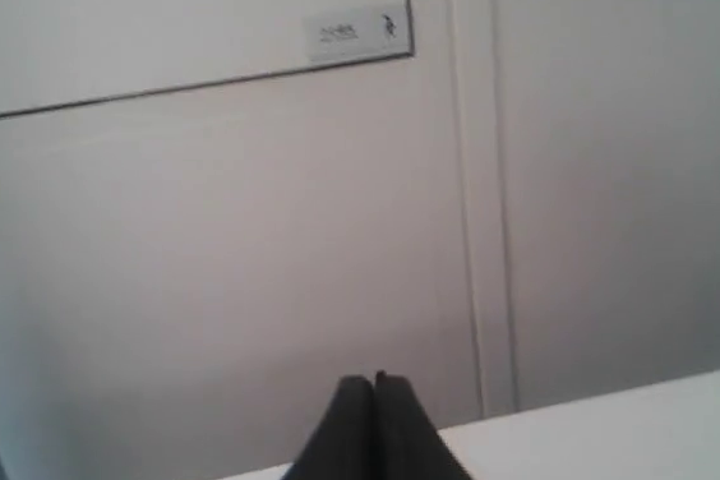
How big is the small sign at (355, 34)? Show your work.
True size ≈ 14.7 cm
Edges: (307, 40), (408, 28)
Apparent size = √((408 - 307)² + (40 - 28)²) = 102 px
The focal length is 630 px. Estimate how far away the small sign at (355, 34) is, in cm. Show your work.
Distance = focal length × true size / apparent size = 630 × 14.7 / 102 = 90.8 cm
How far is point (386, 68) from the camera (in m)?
0.917
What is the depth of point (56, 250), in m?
0.925
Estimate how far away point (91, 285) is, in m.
0.945
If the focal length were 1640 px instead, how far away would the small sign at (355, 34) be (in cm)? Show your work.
Distance = focal length × true size / apparent size = 1640 × 14.7 / 102 = 236.4 cm
